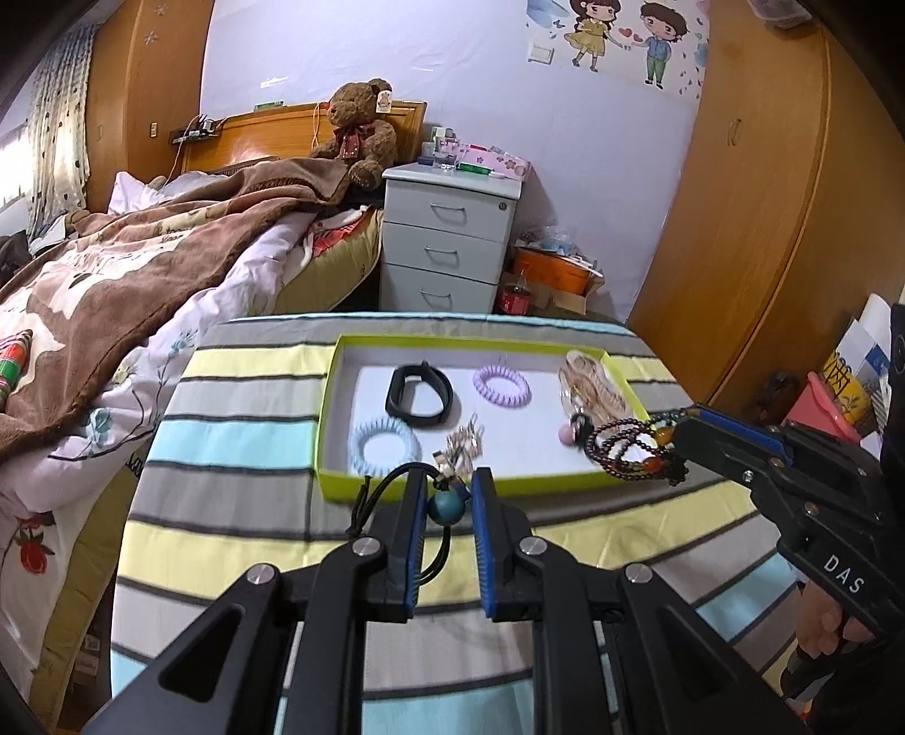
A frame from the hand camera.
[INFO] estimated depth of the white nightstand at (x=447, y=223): 94 cm
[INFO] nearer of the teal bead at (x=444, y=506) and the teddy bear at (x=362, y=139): the teal bead
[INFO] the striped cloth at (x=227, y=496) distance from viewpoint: 20 cm
